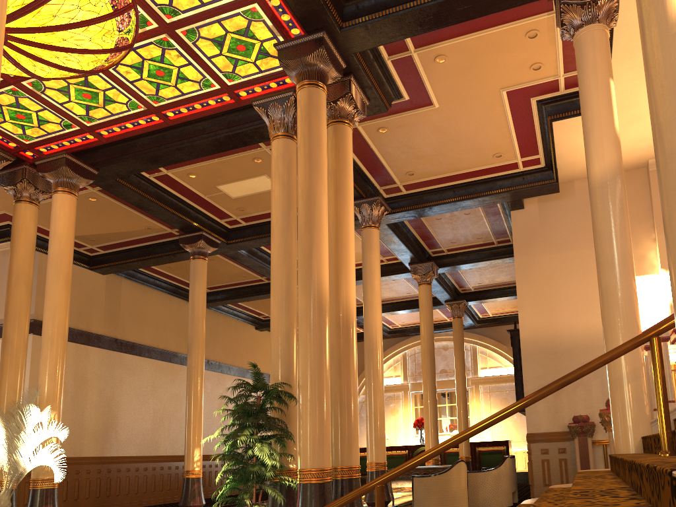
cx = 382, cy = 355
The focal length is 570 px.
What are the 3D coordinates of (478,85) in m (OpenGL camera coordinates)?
(1.31, 3.88, -8.24)

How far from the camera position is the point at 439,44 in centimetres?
737

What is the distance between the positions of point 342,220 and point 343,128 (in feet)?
4.20

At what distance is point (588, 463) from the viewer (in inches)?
404

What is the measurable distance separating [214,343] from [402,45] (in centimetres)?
1334

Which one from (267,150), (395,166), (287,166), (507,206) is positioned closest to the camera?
(287,166)

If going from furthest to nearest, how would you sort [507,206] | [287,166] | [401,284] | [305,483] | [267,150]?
[401,284] → [507,206] → [267,150] → [287,166] → [305,483]

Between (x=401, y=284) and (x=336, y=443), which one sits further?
(x=401, y=284)

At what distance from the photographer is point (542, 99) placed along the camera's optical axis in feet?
28.3

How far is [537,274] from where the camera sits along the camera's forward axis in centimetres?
1149

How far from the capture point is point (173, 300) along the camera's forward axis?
17.1 metres

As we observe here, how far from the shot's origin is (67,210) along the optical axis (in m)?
9.04

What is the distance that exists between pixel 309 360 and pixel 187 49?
4.38 m

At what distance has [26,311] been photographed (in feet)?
29.9

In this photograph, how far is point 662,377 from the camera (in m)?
3.36

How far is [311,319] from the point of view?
6.25 meters

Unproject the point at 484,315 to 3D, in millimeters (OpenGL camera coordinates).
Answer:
(3868, 1535, -22096)

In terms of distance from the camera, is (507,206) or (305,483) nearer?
(305,483)

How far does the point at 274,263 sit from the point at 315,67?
2.38 meters

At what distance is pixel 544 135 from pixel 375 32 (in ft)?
13.0

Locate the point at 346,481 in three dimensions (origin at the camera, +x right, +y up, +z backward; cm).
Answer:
(-41, -147, -672)

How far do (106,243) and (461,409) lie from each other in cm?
1099

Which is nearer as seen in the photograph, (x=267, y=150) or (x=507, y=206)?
(x=267, y=150)
